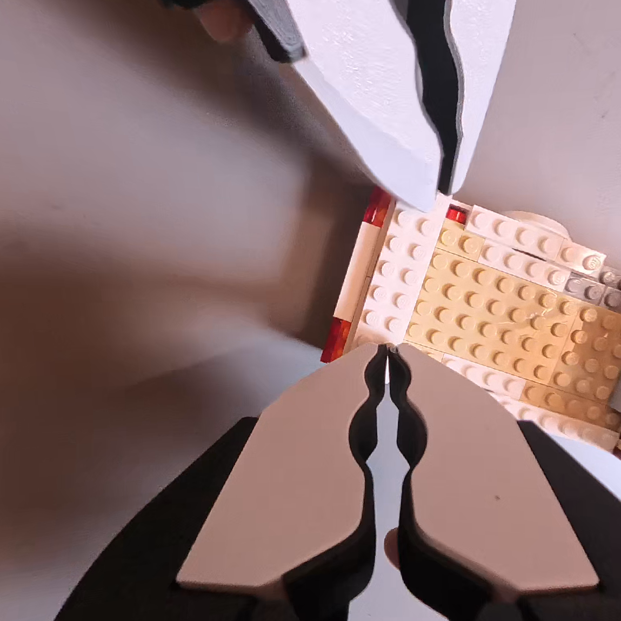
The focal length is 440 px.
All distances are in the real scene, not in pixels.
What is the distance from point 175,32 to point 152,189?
0.162 feet

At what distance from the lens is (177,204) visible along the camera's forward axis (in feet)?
0.56

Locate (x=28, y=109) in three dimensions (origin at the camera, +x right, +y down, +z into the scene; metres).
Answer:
(-0.088, -0.062, 0.173)

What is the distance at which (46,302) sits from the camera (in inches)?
6.97

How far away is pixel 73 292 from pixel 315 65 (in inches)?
4.83

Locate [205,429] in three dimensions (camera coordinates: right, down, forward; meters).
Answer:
(-0.039, 0.049, 0.175)

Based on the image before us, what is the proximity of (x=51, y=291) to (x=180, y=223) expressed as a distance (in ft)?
0.17

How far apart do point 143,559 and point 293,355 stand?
10.6 centimetres

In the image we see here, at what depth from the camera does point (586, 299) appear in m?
0.14

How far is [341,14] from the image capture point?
0.10m

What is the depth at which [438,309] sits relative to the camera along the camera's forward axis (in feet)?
0.48

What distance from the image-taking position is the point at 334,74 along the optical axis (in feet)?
0.33

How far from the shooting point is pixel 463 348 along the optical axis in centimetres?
14.2

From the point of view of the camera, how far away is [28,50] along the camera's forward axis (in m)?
0.17

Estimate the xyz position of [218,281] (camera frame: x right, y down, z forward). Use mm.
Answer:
(-31, -8, 171)

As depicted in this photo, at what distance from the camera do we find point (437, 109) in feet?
0.40
